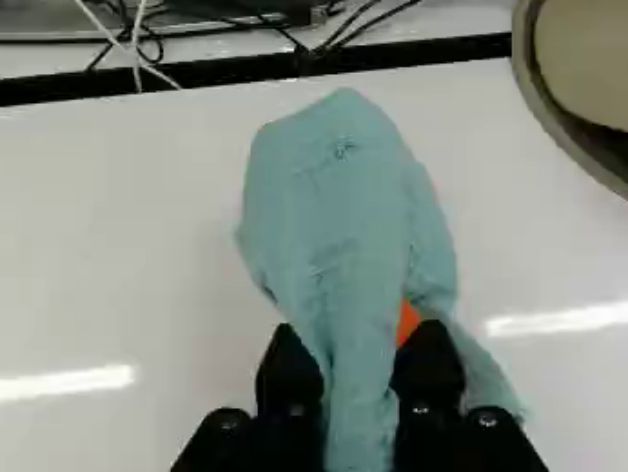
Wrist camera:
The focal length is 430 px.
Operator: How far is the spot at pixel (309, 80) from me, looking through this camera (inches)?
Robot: I'd say 12.8 in.
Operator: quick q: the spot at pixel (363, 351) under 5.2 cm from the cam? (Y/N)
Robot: N.
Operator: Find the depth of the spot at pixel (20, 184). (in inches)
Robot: Roughly 11.0 in from the viewpoint.
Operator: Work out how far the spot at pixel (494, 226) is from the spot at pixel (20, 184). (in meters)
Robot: 0.285 m
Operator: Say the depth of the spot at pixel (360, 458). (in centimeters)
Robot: 10.8 cm or so.
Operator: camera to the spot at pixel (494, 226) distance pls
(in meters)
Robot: It's 0.239 m away.
